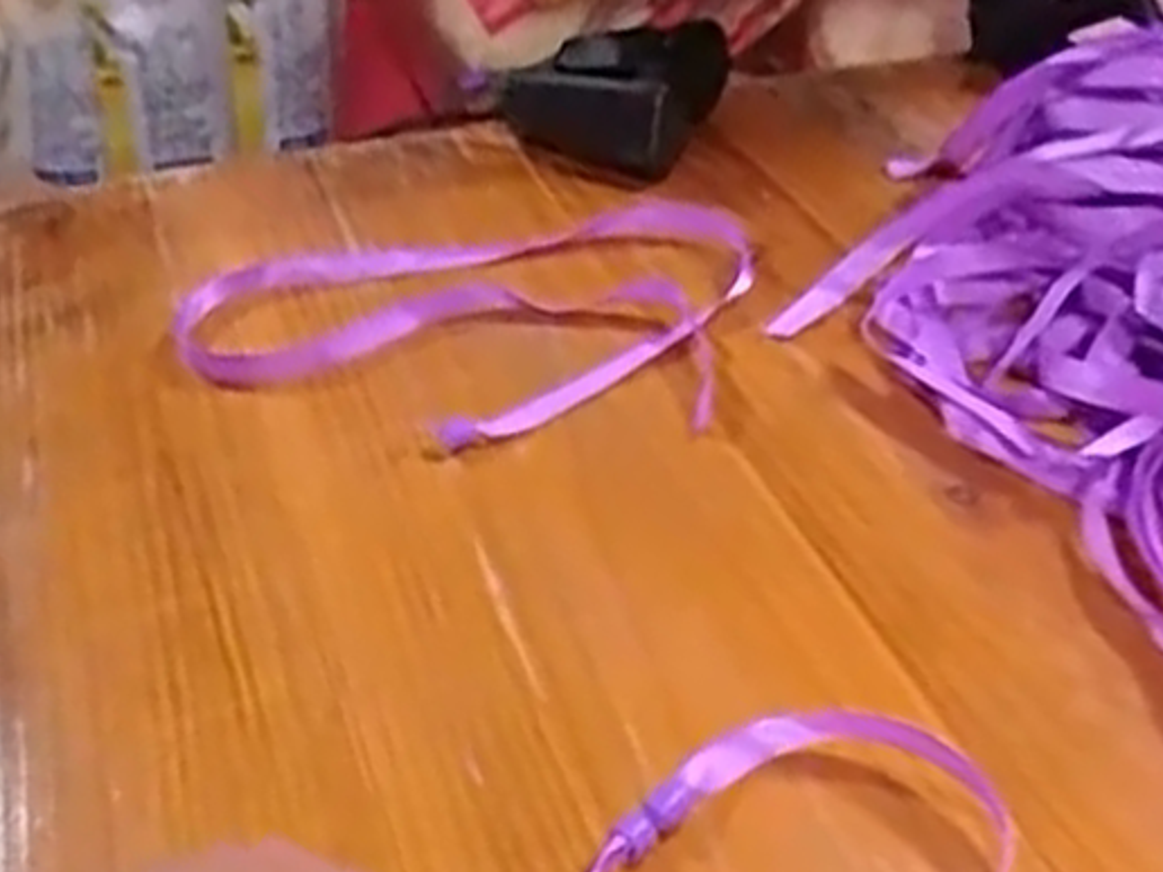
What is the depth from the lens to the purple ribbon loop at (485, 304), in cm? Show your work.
Opposite edges: (175, 347), (753, 286)
True span parallel to the image plane ~ 18.5 cm
Span in the image = sqrt((753 - 175)**2 + (347 - 286)**2) = 581 px
Focal length ~ 1620 px
Distance from the camera = focal length * true span / span in the image = 1620 * 18.5 / 581 = 51.6 cm
